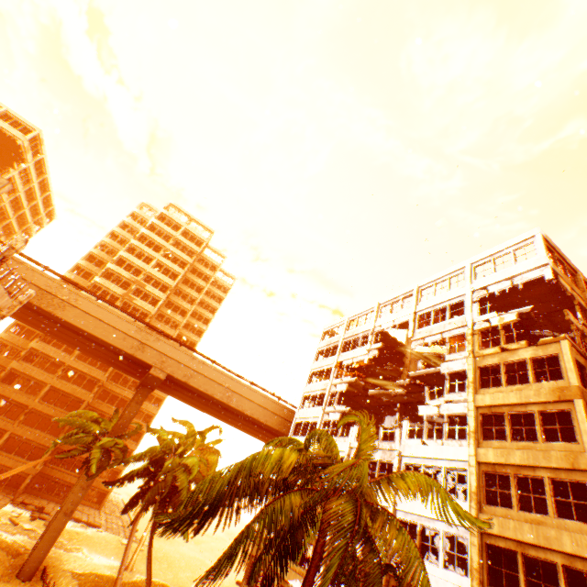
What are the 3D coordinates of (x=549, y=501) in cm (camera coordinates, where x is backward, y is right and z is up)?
(-1254, 1095, -888)

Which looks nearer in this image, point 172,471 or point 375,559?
point 375,559

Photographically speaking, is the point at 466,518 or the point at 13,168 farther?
the point at 13,168

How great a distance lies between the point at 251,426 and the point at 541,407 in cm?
3132

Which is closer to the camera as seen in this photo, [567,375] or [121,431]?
[567,375]

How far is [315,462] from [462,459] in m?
12.0

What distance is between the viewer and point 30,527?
28.6 meters

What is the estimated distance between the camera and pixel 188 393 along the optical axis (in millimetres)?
34812

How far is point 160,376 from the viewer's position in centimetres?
3017

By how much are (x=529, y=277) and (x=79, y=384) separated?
213 feet

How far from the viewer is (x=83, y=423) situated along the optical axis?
21.4 meters

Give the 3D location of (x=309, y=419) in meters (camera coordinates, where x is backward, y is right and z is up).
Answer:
(-30.55, 1.67, -13.13)

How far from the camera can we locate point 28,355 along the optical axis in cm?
3984

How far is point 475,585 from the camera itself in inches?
504

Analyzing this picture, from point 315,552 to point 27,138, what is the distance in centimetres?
6443

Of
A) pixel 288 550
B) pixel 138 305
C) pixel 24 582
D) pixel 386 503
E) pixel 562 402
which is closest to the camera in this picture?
pixel 288 550

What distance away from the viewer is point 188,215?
5884 centimetres

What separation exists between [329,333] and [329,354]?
12.1ft

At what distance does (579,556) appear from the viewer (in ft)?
36.3

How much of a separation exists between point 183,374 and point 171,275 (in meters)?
29.6

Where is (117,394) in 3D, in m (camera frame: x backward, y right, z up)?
(-46.16, -27.62, -15.94)

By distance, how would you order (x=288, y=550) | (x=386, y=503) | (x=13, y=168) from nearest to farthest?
(x=288, y=550), (x=386, y=503), (x=13, y=168)

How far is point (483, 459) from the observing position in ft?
50.4
